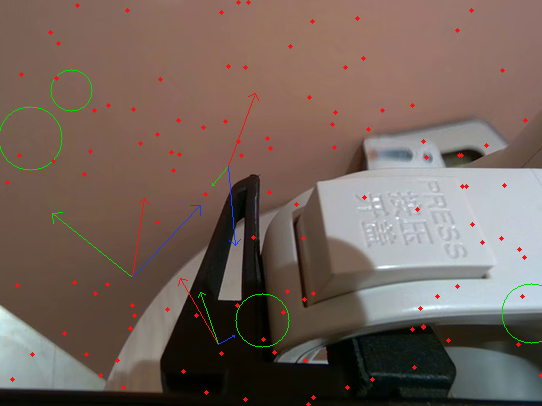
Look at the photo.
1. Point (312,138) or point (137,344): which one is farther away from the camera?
point (312,138)
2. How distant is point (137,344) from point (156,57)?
approximately 30.0 cm
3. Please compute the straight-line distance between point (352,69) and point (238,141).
approximately 14.8 cm
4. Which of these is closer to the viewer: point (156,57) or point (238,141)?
point (156,57)
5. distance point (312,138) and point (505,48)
approximately 25.5 cm
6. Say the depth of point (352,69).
approximately 40.1 cm
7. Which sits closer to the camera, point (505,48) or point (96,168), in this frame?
point (96,168)
